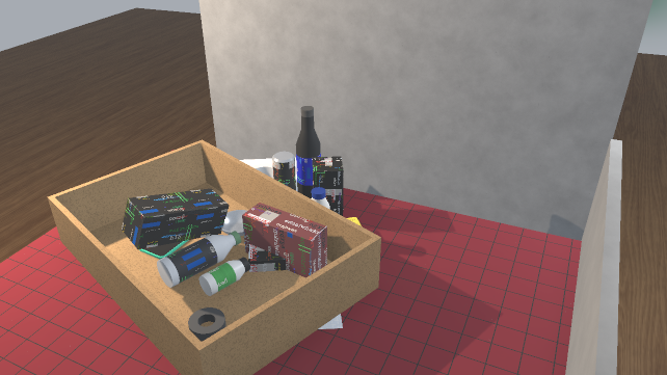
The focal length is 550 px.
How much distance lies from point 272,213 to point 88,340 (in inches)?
16.56

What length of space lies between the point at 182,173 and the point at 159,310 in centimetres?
57.6

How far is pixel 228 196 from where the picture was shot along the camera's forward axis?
136.6 centimetres

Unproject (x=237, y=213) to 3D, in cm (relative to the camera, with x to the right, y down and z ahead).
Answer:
(-22.6, 6.1, 126.2)

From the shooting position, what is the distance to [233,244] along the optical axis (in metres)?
1.15

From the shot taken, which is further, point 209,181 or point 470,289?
point 209,181

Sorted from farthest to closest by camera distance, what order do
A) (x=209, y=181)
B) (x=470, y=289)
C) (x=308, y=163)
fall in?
1. (x=209, y=181)
2. (x=308, y=163)
3. (x=470, y=289)

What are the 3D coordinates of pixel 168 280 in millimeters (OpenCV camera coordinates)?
(-325, 185, 1053)

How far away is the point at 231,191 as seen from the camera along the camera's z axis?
1347 mm

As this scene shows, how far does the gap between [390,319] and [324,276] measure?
16.3cm

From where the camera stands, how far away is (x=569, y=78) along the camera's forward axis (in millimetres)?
1294

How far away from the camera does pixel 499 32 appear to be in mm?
1307

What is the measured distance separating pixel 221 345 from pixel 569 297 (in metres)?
0.66

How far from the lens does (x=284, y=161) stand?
4.114 feet

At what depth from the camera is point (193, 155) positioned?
53.83 inches

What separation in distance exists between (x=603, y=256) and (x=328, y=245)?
0.51 metres

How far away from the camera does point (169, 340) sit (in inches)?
33.91

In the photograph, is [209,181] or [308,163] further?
[209,181]

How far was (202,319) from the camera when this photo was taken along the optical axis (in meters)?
0.98

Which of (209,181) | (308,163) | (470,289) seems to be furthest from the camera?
(209,181)

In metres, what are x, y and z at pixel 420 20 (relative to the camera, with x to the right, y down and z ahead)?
(0.210, -0.410, 1.365)

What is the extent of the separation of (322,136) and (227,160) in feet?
1.36
